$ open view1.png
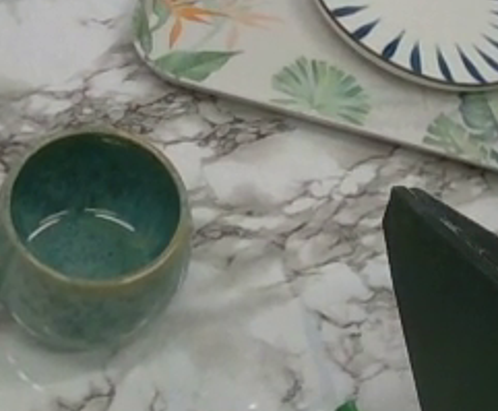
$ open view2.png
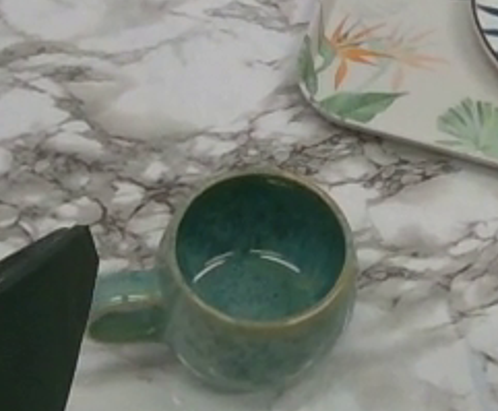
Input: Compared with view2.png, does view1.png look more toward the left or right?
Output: right
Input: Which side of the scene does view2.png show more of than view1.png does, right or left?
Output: left
